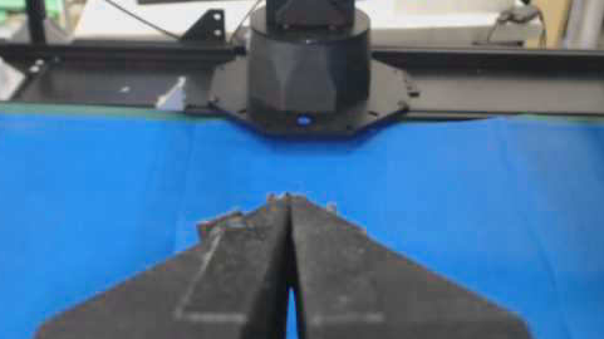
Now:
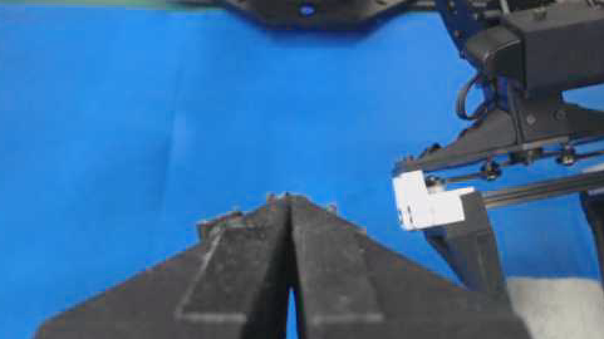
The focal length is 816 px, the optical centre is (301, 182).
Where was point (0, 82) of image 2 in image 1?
[11, 187]
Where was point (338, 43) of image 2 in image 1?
[333, 151]
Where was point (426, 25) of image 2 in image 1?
[417, 134]
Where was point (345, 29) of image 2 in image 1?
[340, 138]
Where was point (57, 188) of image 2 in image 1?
[63, 289]
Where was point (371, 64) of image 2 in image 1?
[364, 171]
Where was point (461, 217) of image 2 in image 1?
hidden
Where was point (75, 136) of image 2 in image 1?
[82, 238]
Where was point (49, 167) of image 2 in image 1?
[56, 268]
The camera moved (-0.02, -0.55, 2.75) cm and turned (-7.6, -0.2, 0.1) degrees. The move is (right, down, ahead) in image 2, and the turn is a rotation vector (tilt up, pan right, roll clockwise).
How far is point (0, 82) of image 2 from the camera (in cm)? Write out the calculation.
In image 1: (11, 187)
Lens distortion: small
Corrected for the turn = (11, 187) rotated by (7.6, 0.2, -0.1) degrees = (12, 79)
Parallax in x = 12 - 0 = 12 px
Pixels from centre = 12 - 301 = -289 px
Depth = (focal length * move right - pixels from centre * move ahead) / parallax = (816 * (-0.02) - (-289) * 2.75) / 12 = (-16.32 - (-794.75)) / 12 = 778.43 / 12 = 64.9 cm
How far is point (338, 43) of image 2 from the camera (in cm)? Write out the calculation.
In image 1: (333, 151)
Lens distortion: small
Corrected for the turn = (333, 151) rotated by (7.6, 0.2, -0.1) degrees = (336, 41)
Parallax in x = 336 - 338 = -2 px, too small to triangulate
Depth: about 72.3 cm
